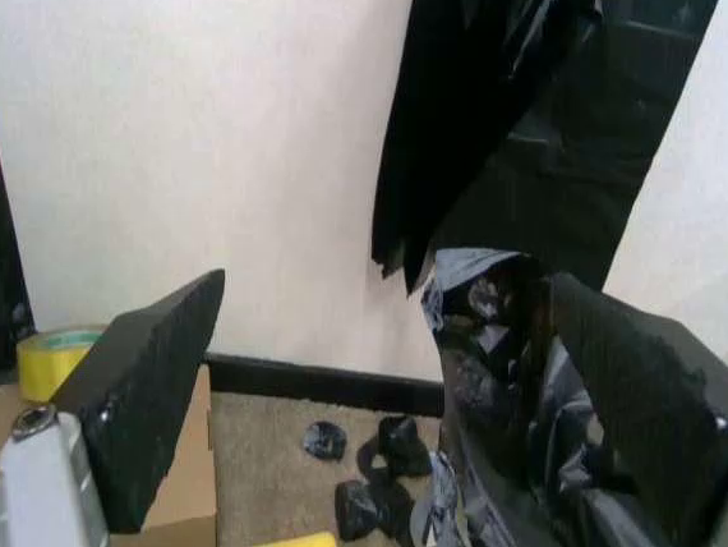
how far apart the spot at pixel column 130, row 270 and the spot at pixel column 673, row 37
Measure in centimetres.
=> Roughly 66.1 centimetres.
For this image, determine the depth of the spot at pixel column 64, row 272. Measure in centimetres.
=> The spot at pixel column 64, row 272 sits about 53.6 centimetres away.
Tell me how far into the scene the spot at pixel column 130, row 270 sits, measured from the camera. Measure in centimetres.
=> Somewhere near 54.1 centimetres.
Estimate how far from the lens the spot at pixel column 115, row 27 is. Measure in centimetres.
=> I'd say 43.6 centimetres.
